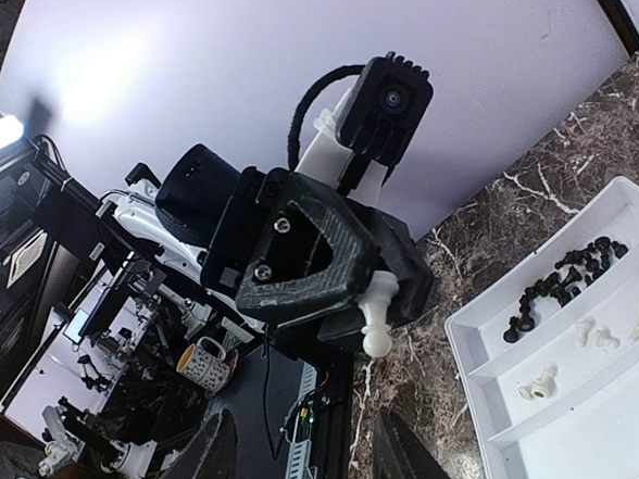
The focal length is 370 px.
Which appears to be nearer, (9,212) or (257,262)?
(257,262)

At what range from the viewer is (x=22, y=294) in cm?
370.4

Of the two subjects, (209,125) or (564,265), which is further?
(209,125)

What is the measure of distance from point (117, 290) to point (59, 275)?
4.314m

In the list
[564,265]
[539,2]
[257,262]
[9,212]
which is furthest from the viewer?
[9,212]

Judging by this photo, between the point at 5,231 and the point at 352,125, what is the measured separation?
5.089 m

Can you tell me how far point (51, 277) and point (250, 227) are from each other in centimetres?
526.3

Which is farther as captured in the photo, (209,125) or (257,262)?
(209,125)

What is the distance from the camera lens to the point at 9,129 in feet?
1.820

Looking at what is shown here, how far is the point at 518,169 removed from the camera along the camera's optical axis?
1.773 feet

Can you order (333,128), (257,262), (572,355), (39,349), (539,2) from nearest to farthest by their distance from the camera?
1. (257,262)
2. (333,128)
3. (572,355)
4. (539,2)
5. (39,349)

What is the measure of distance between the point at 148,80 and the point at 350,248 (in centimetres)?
65.5

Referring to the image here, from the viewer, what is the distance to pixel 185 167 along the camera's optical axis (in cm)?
23.7

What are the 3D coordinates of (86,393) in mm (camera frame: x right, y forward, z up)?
(-2141, 2767, -1431)

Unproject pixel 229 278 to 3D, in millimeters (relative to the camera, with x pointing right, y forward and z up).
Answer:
(-44, 179, -19)

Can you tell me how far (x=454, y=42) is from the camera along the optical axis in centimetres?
52.5

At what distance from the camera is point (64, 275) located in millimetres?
4172

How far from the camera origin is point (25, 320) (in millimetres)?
3572

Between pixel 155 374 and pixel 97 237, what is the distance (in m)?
3.068

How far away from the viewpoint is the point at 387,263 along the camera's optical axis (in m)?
0.123

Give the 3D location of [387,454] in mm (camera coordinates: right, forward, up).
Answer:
(18, 85, -56)

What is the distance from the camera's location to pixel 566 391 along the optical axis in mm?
271

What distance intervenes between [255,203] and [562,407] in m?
0.300
